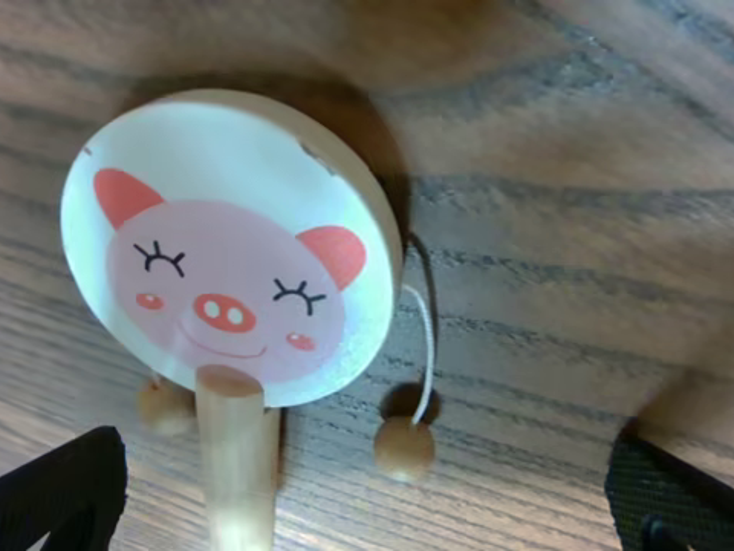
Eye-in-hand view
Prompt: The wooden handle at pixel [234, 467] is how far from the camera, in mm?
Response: 95 millimeters

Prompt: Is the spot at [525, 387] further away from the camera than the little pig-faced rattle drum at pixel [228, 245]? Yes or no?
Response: yes

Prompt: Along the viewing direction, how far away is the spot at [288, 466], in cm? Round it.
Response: 12 centimeters

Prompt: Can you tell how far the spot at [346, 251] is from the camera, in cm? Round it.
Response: 7 centimeters

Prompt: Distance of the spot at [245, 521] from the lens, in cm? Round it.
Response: 11 centimeters

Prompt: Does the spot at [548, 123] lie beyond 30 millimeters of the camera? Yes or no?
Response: yes

